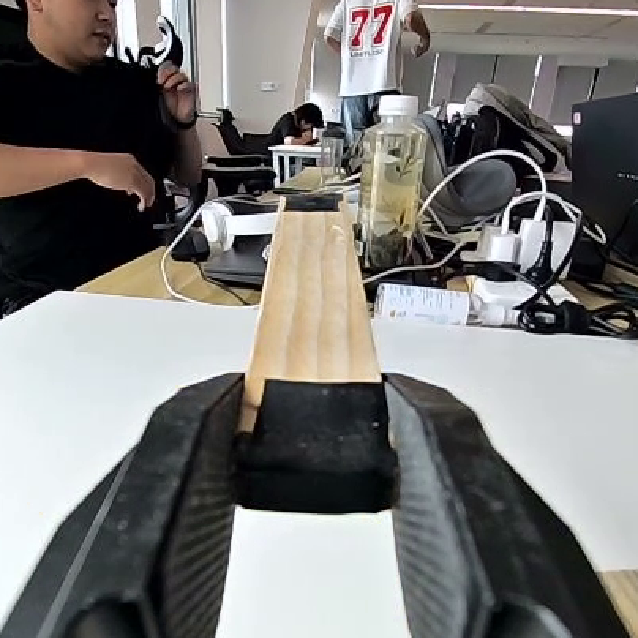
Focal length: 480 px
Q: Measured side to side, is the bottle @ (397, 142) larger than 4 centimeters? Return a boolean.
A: True
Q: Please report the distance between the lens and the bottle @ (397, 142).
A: 50.3 centimeters
